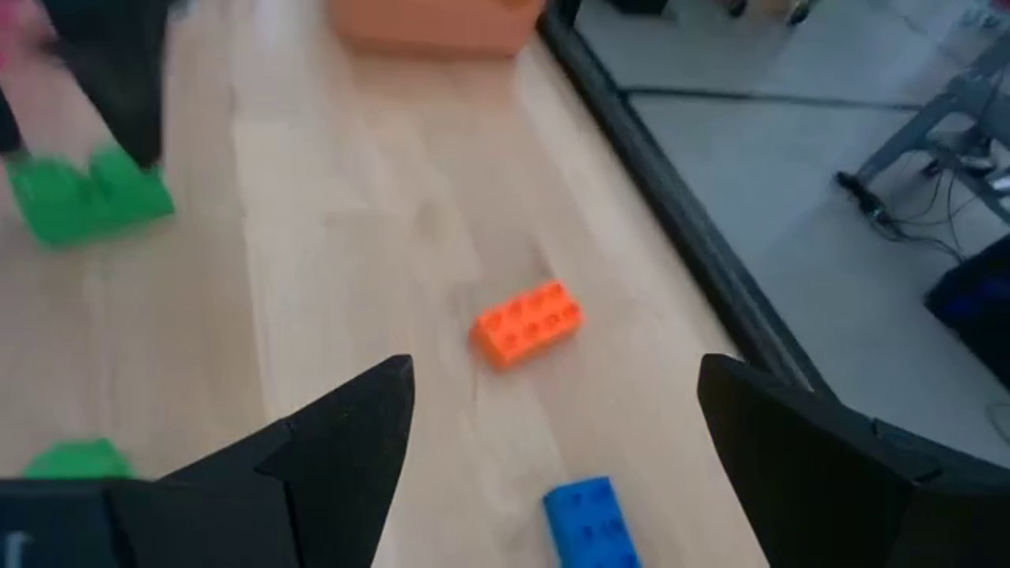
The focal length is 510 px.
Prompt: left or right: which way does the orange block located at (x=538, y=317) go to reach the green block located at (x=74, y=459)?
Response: Left.

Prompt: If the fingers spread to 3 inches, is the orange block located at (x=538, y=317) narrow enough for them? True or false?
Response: True.

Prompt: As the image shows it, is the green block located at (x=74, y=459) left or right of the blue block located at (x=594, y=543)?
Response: Left.

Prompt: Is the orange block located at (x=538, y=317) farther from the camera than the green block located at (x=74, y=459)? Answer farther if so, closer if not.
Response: Farther.

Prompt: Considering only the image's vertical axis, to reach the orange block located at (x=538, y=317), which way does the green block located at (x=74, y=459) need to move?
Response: Up.

